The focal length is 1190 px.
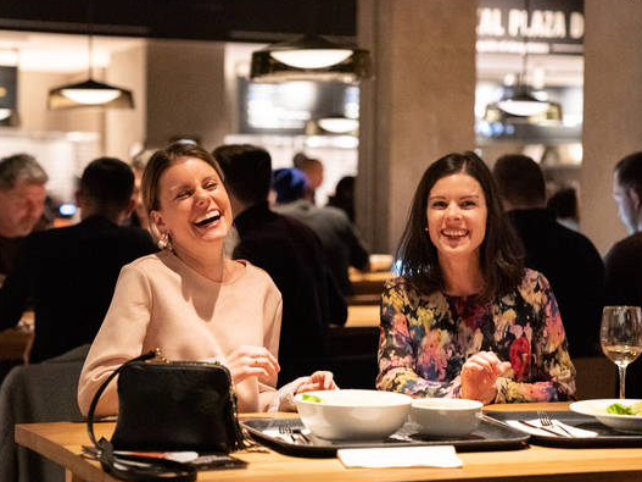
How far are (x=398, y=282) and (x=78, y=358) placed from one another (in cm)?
95

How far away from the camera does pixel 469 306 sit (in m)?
3.40

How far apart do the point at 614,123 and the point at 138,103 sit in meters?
8.48

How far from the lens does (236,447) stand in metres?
2.37

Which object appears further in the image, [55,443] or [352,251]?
[352,251]

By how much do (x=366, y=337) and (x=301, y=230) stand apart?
101 cm

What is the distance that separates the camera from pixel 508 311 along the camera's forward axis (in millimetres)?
3371

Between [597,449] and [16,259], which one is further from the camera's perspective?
[16,259]

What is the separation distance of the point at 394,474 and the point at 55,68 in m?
15.9

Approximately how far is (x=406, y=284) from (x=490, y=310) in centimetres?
25

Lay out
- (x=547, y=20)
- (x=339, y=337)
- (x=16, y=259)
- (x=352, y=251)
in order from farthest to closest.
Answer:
(x=547, y=20) → (x=352, y=251) → (x=339, y=337) → (x=16, y=259)

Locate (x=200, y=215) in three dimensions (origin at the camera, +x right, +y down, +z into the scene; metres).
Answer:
(-0.30, -0.06, 2.96)

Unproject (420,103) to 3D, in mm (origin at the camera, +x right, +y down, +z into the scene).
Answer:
(709, -978, 8438)

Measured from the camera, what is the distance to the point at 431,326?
336 centimetres

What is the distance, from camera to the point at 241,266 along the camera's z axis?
10.2 feet

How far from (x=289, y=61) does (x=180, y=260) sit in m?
3.19

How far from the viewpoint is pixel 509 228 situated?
3.51 m

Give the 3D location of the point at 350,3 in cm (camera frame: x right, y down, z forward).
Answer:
(28, -225, 1127)

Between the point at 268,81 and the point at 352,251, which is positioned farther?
the point at 352,251

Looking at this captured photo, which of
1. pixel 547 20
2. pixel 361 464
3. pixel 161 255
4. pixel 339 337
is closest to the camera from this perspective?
pixel 361 464

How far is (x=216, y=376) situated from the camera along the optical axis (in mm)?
2299

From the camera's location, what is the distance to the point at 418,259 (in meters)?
3.50

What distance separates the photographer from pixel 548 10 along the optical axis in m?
10.6
